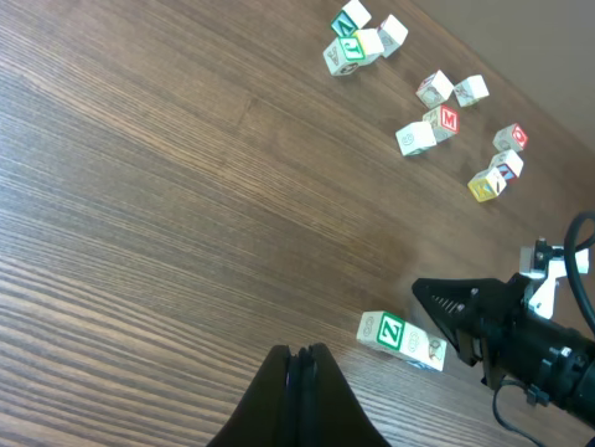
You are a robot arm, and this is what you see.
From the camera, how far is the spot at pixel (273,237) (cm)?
~36.9 cm.

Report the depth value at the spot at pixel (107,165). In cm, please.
~31.5 cm.

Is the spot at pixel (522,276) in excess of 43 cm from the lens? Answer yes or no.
No.

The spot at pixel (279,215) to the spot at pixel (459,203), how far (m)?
~0.256 m.

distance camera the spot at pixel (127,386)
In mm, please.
~287 mm.

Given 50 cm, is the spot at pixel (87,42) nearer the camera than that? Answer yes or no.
Yes.

